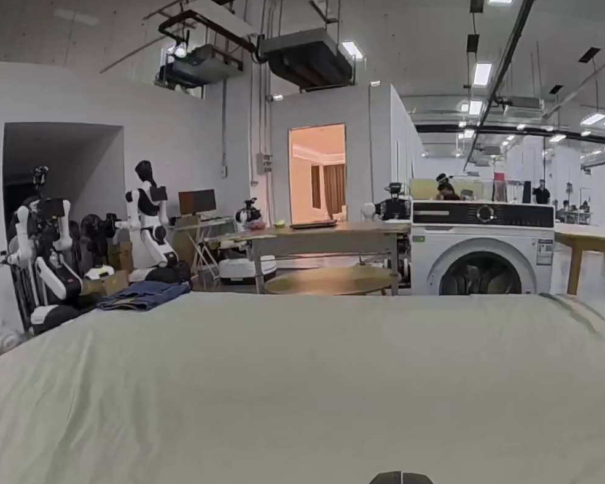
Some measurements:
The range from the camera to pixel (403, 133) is 23 feet.
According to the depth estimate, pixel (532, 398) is 1 foot from the camera.
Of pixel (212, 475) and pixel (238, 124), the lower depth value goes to pixel (212, 475).
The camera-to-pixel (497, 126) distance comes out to 23 feet.
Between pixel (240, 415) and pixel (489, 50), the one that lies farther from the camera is pixel (489, 50).
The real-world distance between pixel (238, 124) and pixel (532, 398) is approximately 22 feet.
